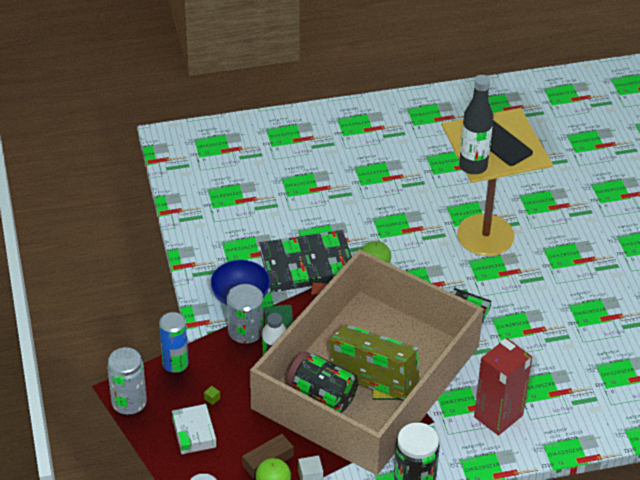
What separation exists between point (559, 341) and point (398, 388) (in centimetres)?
40.5

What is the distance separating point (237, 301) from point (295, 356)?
0.165 m

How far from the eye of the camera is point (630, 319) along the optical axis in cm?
363.7

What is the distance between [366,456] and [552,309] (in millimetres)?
592

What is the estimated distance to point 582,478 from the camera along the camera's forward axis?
4101mm

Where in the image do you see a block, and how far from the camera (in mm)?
(310, 468), 3301 mm

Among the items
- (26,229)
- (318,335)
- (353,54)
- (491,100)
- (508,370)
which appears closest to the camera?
(508,370)

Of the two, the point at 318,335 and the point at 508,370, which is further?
the point at 318,335

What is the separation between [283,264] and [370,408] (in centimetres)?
42.0

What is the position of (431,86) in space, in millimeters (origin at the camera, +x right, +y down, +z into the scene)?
(271, -373, 4159)

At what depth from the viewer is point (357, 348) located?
11.179 ft

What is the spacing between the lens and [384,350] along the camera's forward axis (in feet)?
11.138

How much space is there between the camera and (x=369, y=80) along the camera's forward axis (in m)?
5.116

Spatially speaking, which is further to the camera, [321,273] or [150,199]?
[150,199]

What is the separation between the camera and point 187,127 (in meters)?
4.044

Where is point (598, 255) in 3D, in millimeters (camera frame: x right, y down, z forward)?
(613, 34, 3767)

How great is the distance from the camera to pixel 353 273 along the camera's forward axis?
3.606 m

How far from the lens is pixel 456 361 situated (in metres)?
3.480

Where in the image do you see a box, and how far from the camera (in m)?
(194, 429), 3.380 m
